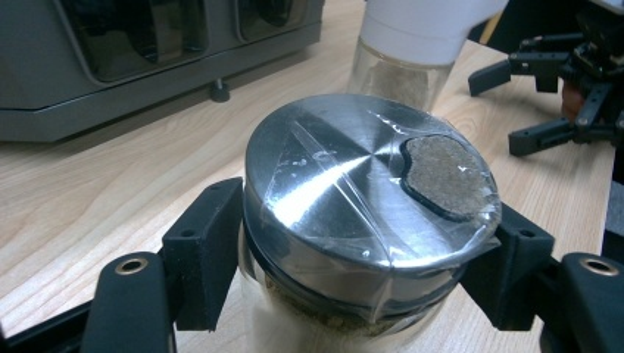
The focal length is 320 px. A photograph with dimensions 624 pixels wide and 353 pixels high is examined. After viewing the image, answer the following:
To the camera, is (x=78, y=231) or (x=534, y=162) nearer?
(x=78, y=231)

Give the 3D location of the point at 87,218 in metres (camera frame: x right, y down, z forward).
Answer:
(-0.092, 0.017, 0.130)

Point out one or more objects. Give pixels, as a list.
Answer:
- metal lid (368, 189)

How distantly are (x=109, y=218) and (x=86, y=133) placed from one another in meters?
0.06

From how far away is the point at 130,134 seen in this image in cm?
16.8

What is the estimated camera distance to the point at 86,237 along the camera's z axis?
0.12 m

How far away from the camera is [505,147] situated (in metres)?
0.22

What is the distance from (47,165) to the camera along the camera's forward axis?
0.475 feet

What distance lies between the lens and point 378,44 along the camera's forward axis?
0.15 m

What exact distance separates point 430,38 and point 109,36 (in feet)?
0.46

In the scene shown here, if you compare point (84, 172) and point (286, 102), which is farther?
point (286, 102)

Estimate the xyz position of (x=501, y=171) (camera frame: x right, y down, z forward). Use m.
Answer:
(0.116, -0.003, 0.196)

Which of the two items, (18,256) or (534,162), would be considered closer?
(18,256)

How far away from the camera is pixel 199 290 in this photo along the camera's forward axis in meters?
0.07

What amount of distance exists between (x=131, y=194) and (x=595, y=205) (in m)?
0.25

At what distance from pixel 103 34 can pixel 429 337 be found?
0.598 ft

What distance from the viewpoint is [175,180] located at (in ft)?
0.50

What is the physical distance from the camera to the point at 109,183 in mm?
144
